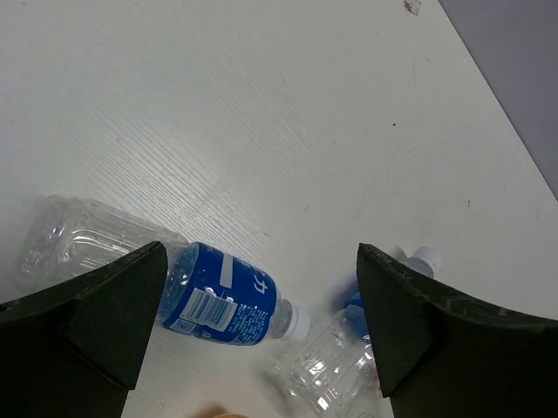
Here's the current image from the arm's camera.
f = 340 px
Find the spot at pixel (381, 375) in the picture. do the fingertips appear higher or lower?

higher

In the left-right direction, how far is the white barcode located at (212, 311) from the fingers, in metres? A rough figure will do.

0.03 metres left

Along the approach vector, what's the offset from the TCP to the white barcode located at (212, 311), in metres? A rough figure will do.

0.01 metres

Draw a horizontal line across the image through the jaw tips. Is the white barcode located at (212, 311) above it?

no

